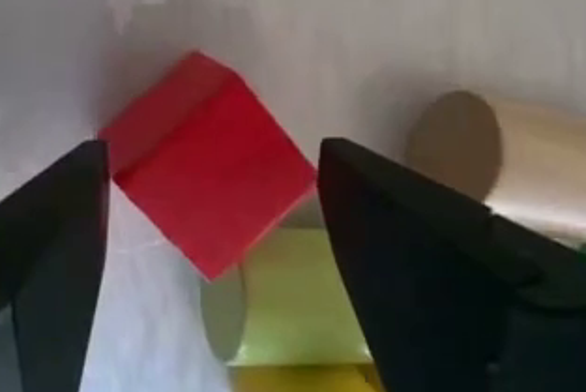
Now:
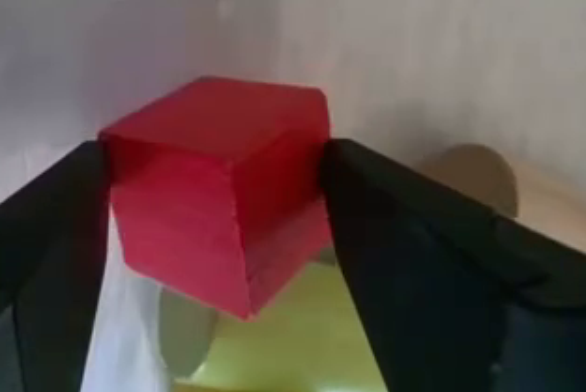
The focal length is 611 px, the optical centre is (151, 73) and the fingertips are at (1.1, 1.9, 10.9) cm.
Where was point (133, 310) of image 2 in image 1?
[178, 305]
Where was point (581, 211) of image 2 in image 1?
[576, 133]
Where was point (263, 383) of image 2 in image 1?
[304, 349]
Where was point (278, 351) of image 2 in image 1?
[307, 313]
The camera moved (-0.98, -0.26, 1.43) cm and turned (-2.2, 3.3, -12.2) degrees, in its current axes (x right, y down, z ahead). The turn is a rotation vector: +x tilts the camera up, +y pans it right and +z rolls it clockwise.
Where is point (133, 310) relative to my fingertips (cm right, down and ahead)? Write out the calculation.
Same point in image 1: (178, 305)
Lens distortion: small
Without the rotation = (178, 305) rotated by (2.2, -3.3, 12.2) degrees = (96, 276)
Shift in x = 96 − 133 = -37 px
Pixels from centre = 96 − 151 = -55 px
Depth = (focal length × move right − pixels from centre × move ahead) ÷ shift = (611 × (-0.98) − (-55) × 1.43) ÷ (-37) = (-598.78 − (-78.65)) ÷ (-37) = -520.13 ÷ (-37) = 14.1 cm
Right of the camera = (x − centre x) × depth ÷ focal length = (133 − 151) × 14.1 ÷ 611 = -0.4 cm
Down from the camera = (y − centre y) × depth ÷ focal length = (310 − 73) × 14.1 ÷ 611 = 5.5 cm
From the fingertips = (right, down, depth) − fingertips = (-0.4, 5.5, 14.1) − (1.1, 1.9, 10.9) = (-1.5, 3.6, 3.2) cm
Is that point where the fingertips would close? no
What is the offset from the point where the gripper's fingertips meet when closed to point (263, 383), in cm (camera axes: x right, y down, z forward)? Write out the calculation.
Same point in image 1: (304, 349)
Lens distortion: small
Without the rotation = (304, 349) rotated by (2.2, -3.3, 12.2) degrees = (208, 340)
Shift in x = 208 − 263 = -55 px
Pixels from centre = 208 − 151 = 57 px
Depth = (focal length × move right − pixels from centre × move ahead) ÷ shift = (611 × (-0.98) − 57 × 1.43) ÷ (-55) = (-598.78 − 81.51) ÷ (-55) = -680.29 ÷ (-55) = 12.4 cm
Right of the camera = (x − centre x) × depth ÷ focal length = (263 − 151) × 12.4 ÷ 611 = 2.3 cm
Down from the camera = (y − centre y) × depth ÷ focal length = (383 − 73) × 12.4 ÷ 611 = 6.3 cm
From the fingertips = (right, down, depth) − fingertips = (2.3, 6.3, 12.4) − (1.1, 1.9, 10.9) = (1.2, 4.4, 1.5) cm
Is that point where the fingertips would close? no
